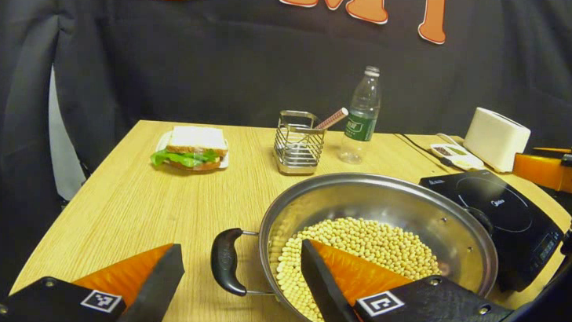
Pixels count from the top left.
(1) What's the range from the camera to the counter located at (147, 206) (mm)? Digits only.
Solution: 304
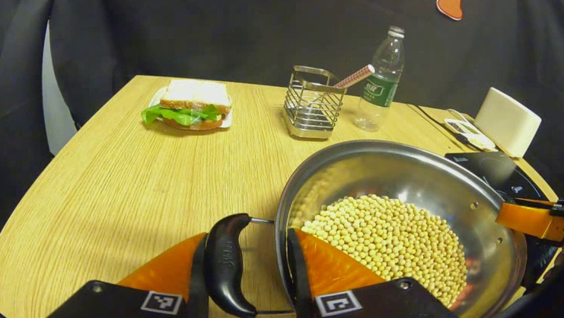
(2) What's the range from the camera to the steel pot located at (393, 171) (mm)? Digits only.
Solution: 269
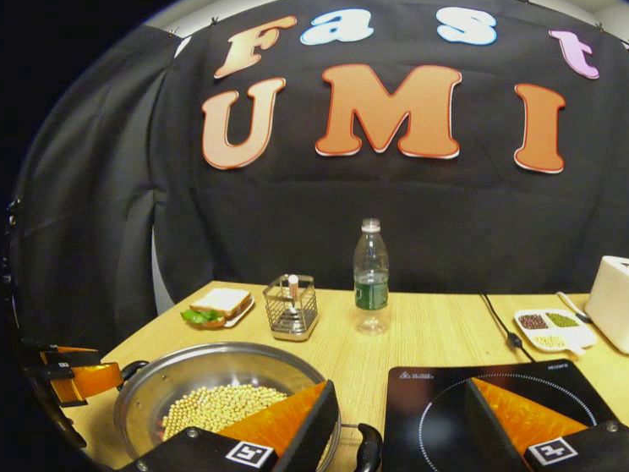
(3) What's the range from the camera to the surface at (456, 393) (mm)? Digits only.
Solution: 214
